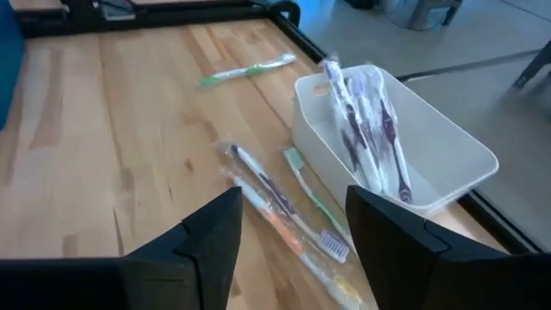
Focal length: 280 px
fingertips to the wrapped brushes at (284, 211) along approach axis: 0.16 meters.
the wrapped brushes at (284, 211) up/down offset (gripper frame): 0.11 meters down.
